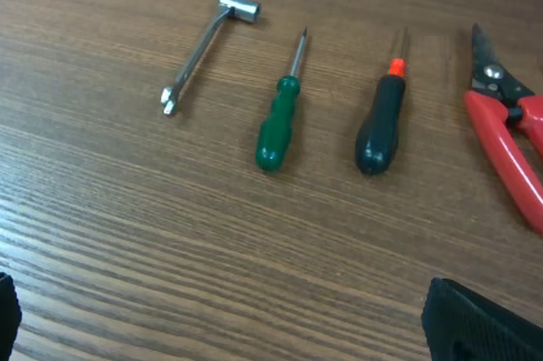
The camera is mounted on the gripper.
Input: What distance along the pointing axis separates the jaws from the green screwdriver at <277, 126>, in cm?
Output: 15.4 cm
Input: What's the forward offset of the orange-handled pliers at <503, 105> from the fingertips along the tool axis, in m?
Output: 0.176 m
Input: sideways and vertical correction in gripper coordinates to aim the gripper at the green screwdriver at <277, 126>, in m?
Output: 0.032 m to the right, 0.022 m down
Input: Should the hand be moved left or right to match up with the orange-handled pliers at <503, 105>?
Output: Right
